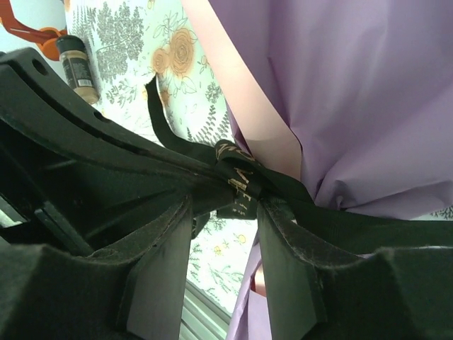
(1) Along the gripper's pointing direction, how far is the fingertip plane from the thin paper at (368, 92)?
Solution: 2.2 centimeters.
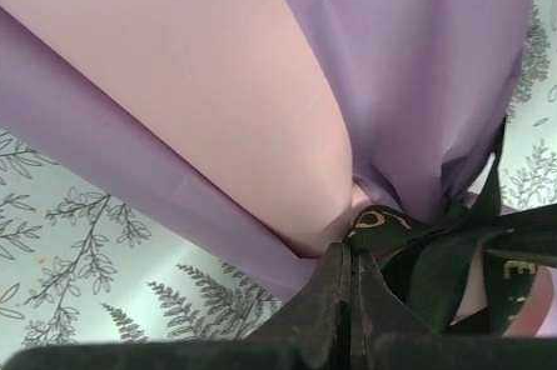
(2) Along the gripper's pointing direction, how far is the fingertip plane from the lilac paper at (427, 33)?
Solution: 6.2 centimeters.
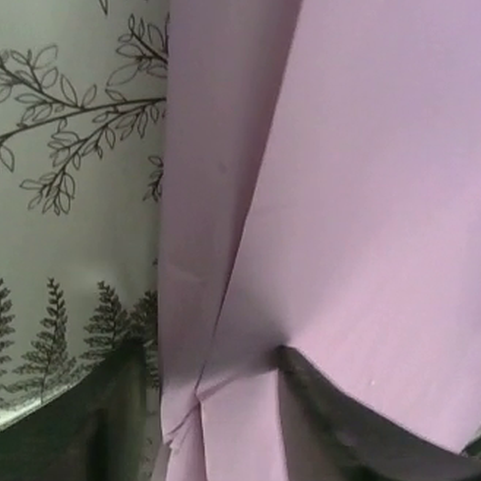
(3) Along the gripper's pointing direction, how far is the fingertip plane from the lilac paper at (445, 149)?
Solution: 3.9 centimeters.
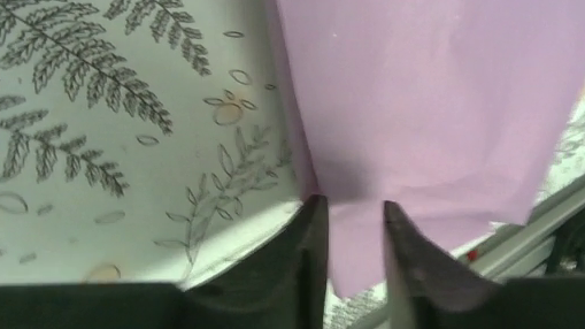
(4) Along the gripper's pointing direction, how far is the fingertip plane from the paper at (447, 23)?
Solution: 6.1 centimeters.
